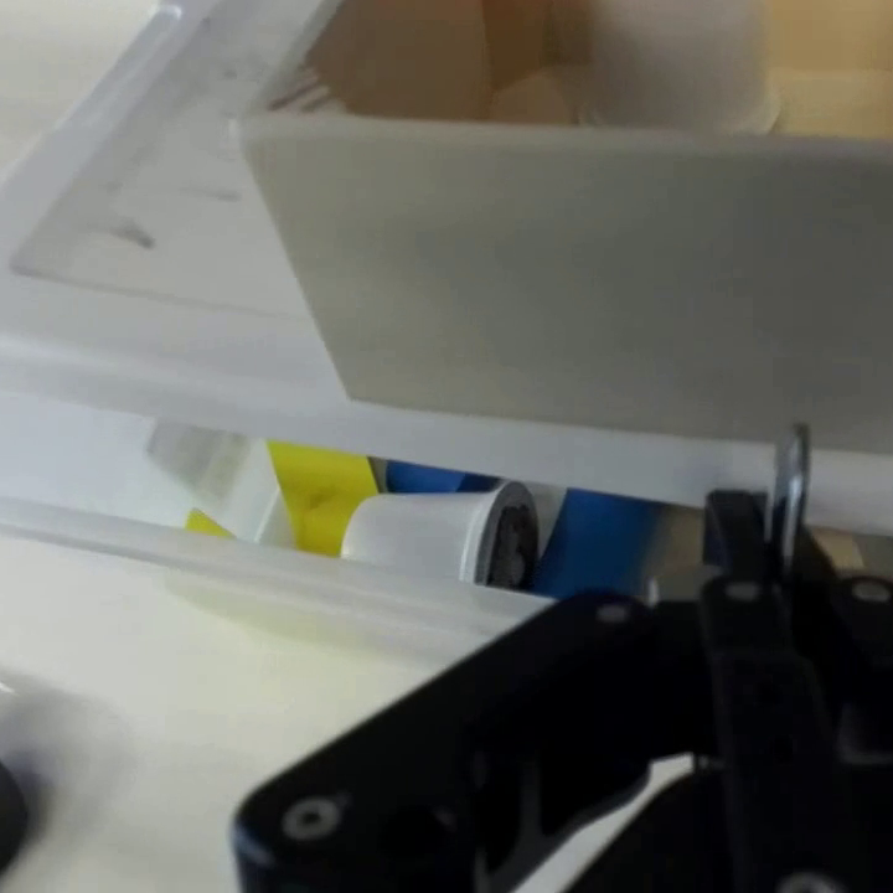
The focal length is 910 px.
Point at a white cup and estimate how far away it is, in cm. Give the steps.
Position in the image: (676, 47)
Edge pixels: (592, 66), (765, 66)
Apparent span = 765 - 592 = 173 px
Physical span: about 4.4 cm
Distance = focal length * physical span / apparent span = 910 * 4.4 / 173 = 23.1 cm
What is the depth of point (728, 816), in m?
0.077
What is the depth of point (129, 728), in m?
0.280
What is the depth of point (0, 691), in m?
0.290
